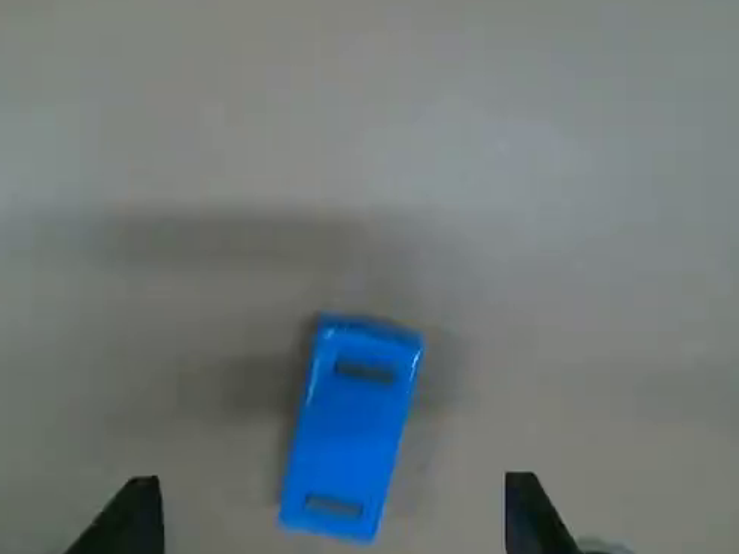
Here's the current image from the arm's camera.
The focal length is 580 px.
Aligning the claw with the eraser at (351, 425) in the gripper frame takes 0.002 m to the left and 0.036 m down.
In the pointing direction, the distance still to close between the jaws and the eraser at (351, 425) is 0.130 m.
